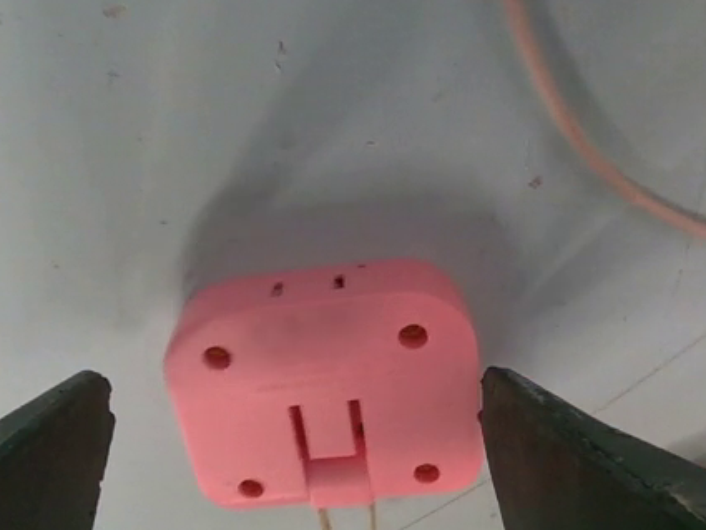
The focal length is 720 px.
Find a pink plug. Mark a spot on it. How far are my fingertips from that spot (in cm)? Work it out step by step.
Where the fingertips would meet: pixel (294, 381), depth ~ 14.9 cm
Pink plug: pixel (323, 366), depth ~ 14.6 cm
Forward = object depth - fingertip depth = 14.6 - 14.9 = -0.3 cm
Right of the fingertips ~ 0.6 cm
Down from the fingertips ~ -0.3 cm
Distance = sqrt(forward**2 + right**2 + down**2) = sqrt((-0.3)**2 + 0.6**2 + (-0.3)**2) = 0.7 cm
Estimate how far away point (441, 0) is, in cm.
12.7
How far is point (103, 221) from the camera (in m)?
0.15
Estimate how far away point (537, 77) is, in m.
0.13
